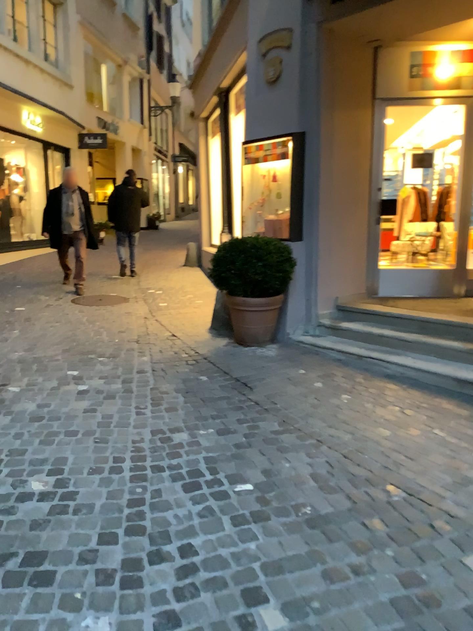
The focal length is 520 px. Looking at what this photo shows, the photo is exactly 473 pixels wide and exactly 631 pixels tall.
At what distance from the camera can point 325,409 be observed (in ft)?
11.1

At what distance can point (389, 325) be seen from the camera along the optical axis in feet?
15.1

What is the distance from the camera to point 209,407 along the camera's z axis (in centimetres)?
338

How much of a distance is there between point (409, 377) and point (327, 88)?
2.75 metres

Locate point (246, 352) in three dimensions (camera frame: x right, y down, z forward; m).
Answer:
(0.10, 0.39, 4.57)

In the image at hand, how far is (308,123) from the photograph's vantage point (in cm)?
465

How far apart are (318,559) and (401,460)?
966mm

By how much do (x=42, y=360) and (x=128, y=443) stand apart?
1712mm

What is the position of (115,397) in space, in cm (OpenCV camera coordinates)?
(-80, 59, 348)

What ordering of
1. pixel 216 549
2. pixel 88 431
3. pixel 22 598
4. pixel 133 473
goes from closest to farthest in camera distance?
pixel 22 598, pixel 216 549, pixel 133 473, pixel 88 431

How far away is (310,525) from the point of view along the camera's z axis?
2.15 metres

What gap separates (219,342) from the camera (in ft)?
15.9

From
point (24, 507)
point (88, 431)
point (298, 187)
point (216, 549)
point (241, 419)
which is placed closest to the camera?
point (216, 549)

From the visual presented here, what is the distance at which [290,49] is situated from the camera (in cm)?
474

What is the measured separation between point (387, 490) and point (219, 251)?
275cm

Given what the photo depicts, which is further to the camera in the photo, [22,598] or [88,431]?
[88,431]

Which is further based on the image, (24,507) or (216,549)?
(24,507)

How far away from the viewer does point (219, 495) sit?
92.4 inches

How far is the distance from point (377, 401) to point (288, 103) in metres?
2.85

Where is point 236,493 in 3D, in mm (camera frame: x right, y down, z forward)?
(5, 839, 2369)

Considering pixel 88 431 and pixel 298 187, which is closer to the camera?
pixel 88 431

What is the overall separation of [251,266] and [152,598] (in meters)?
3.09

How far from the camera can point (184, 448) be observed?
2789mm
